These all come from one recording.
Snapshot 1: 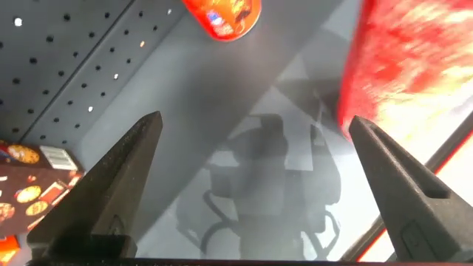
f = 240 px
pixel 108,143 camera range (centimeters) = 28.3
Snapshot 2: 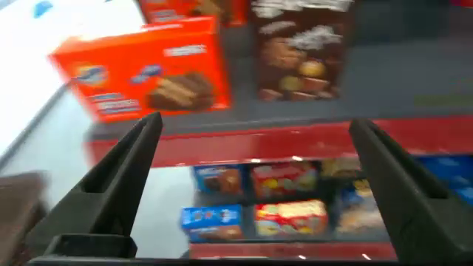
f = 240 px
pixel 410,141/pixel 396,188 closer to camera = pixel 396,188
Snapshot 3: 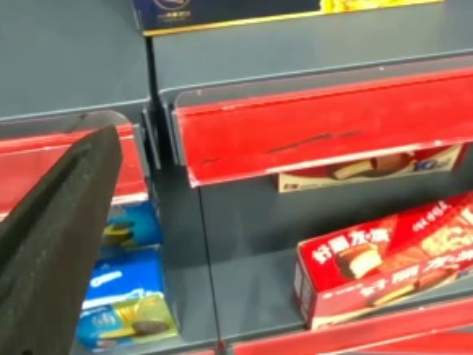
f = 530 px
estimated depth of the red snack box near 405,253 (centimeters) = 47.3
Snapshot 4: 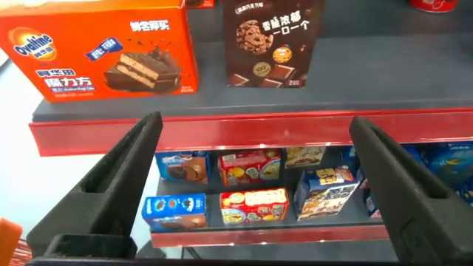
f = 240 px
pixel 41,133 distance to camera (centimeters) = 21.6
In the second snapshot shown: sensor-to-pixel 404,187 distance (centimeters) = 8.1
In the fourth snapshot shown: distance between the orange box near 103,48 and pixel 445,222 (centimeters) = 22.3
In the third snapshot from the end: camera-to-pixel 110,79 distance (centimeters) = 22.1
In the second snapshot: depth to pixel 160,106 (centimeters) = 22.9
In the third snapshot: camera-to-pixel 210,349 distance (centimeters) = 54.9
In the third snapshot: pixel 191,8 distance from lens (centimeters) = 22.9
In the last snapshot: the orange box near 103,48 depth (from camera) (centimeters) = 18.8
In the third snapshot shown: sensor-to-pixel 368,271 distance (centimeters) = 46.9
